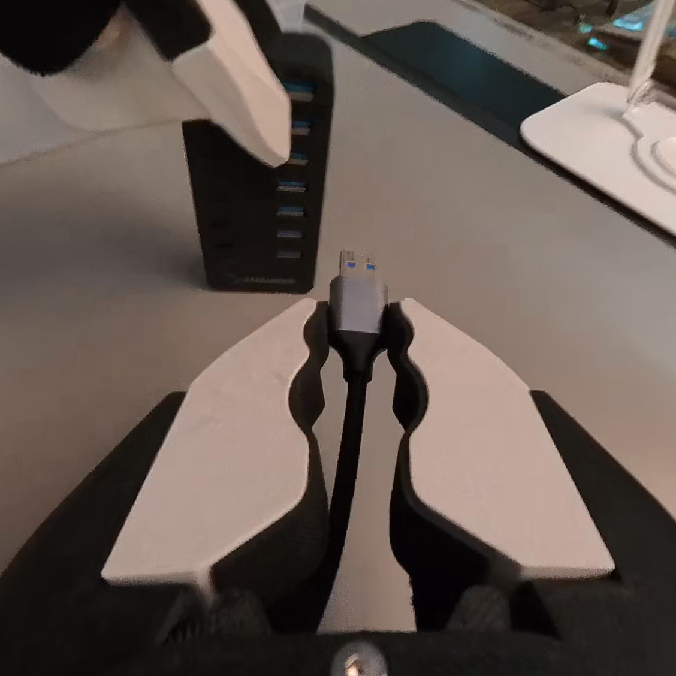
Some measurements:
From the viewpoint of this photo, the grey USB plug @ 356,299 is 133 millimeters away.
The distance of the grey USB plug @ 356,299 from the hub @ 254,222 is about 83 millimeters.
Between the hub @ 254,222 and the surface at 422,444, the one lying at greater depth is the hub @ 254,222.
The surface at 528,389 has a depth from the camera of 92 millimeters.
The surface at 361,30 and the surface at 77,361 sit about 382 millimeters from each other.
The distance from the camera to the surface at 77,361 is 201 millimeters.
